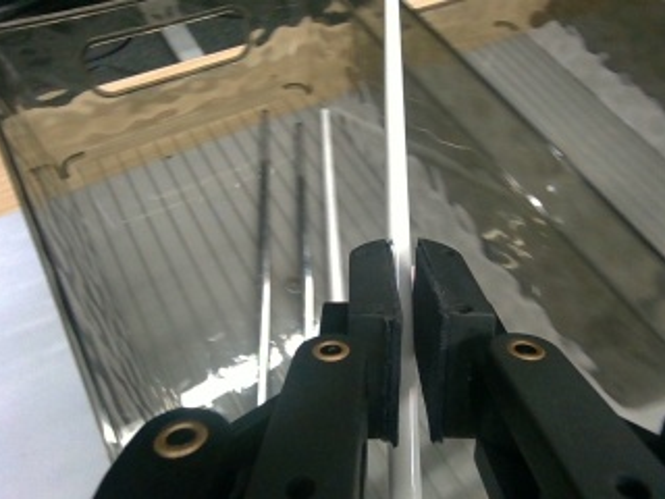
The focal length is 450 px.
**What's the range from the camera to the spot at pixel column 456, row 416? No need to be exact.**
8 centimeters or so.

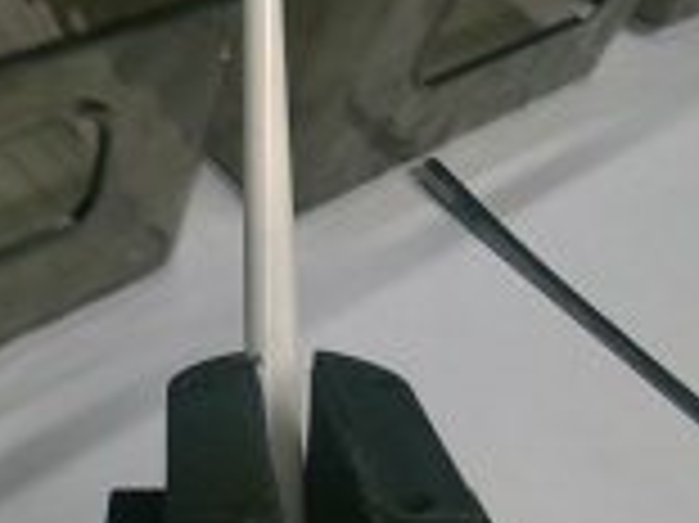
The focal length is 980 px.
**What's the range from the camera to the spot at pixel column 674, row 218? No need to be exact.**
31 centimeters or so.

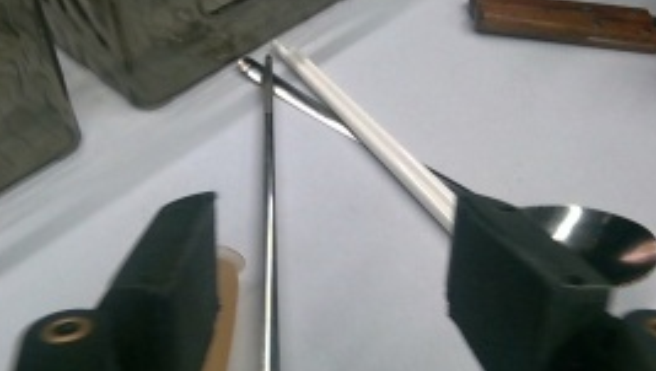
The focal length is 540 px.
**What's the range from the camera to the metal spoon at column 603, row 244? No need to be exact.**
19 centimeters or so.

